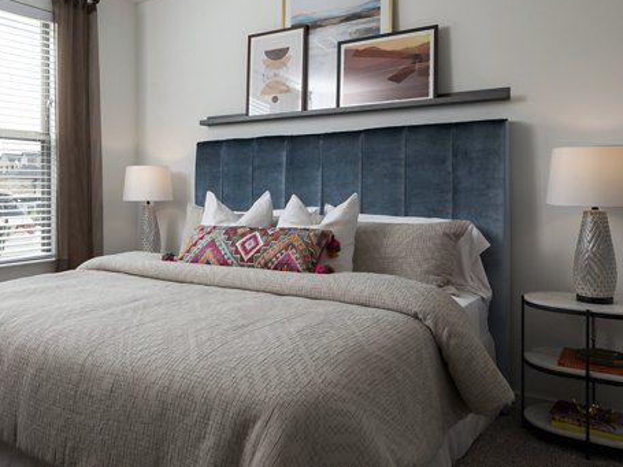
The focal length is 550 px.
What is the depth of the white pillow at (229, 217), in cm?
304.5
